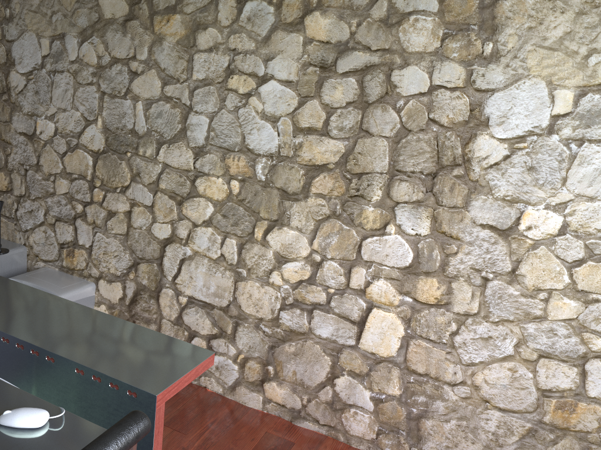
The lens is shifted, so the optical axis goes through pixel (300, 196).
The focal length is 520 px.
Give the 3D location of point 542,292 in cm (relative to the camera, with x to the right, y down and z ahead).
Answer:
(89, 36, 192)

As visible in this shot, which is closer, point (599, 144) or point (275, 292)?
point (599, 144)

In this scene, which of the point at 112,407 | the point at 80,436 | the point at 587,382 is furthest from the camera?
the point at 587,382

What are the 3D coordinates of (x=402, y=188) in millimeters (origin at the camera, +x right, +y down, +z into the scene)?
(408, -30, 2069)

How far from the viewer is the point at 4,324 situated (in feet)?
5.19

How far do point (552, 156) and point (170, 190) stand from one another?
5.56 feet

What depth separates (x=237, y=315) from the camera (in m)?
2.50

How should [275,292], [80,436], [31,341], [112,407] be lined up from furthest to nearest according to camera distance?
[275,292] → [31,341] → [112,407] → [80,436]

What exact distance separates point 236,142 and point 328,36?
62cm

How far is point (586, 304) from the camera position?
187 centimetres

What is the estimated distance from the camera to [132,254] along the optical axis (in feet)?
8.91

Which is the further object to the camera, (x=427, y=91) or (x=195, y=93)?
(x=195, y=93)

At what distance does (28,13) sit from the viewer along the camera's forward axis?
9.08ft

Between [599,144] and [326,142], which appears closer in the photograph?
[599,144]

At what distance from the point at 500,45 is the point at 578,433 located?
1.47 m

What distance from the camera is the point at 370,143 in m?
2.11

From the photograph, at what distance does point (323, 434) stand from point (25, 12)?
2637 millimetres

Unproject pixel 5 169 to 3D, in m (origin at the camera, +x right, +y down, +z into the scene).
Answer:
(-1.71, -0.16, 3.02)

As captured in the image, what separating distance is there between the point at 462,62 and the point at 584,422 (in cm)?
140

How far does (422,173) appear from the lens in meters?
2.04

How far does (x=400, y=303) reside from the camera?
2147 mm

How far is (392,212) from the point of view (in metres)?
2.10

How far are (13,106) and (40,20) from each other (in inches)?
20.4
